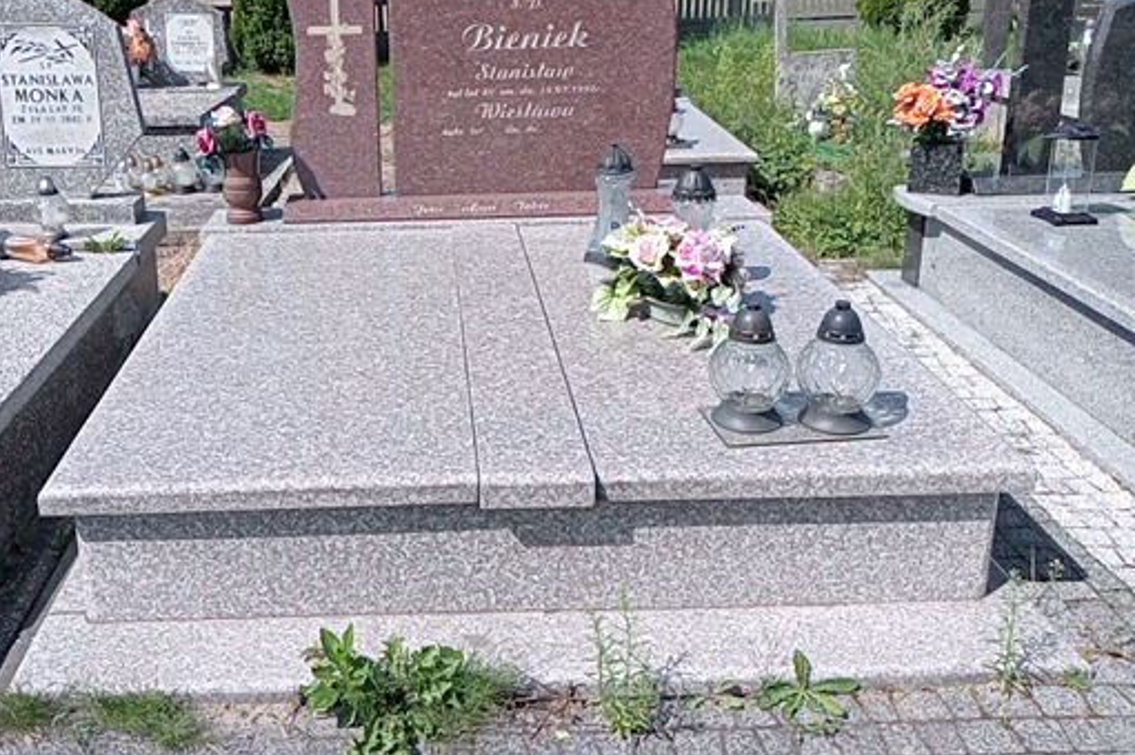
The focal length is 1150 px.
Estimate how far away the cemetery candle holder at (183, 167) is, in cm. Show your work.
Edge pixels: (179, 146), (189, 193)
Actual size ≈ 24.2 cm
Size in pixels = √((189 − 179)² + (193 − 146)²) = 48 px
Depth = focal length × actual size / size in pixels = 1150 × 24.2 / 48 = 579.8 cm
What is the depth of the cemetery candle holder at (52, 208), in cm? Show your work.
Edge pixels: (49, 176), (52, 236)
Actual size ≈ 19.8 cm
Size in pixels = √((52 − 49)² + (236 − 176)²) = 60 px
Depth = focal length × actual size / size in pixels = 1150 × 19.8 / 60 = 379.5 cm
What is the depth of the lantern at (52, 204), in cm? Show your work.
Edge pixels: (49, 176), (52, 236)
Actual size ≈ 19.8 cm
Size in pixels = √((52 − 49)² + (236 − 176)²) = 60 px
Depth = focal length × actual size / size in pixels = 1150 × 19.8 / 60 = 379.5 cm
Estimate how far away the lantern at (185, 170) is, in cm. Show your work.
Edge pixels: (179, 146), (189, 193)
Actual size ≈ 24.2 cm
Size in pixels = √((189 − 179)² + (193 − 146)²) = 48 px
Depth = focal length × actual size / size in pixels = 1150 × 24.2 / 48 = 579.8 cm
